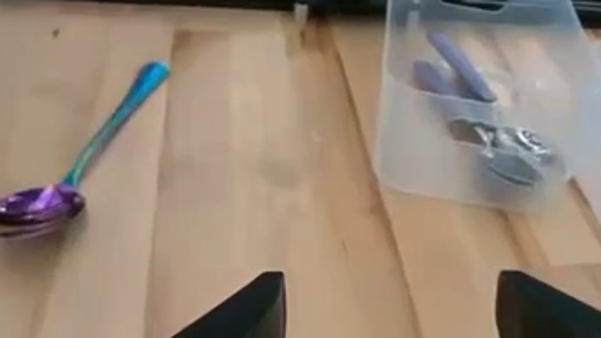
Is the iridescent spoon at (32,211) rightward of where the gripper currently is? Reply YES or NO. NO
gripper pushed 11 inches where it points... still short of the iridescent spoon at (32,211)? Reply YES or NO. NO
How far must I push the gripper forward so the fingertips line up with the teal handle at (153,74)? 13.1 inches
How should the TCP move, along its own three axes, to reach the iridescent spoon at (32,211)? left 6.8 inches, then down 2.2 inches, then forward 6.9 inches
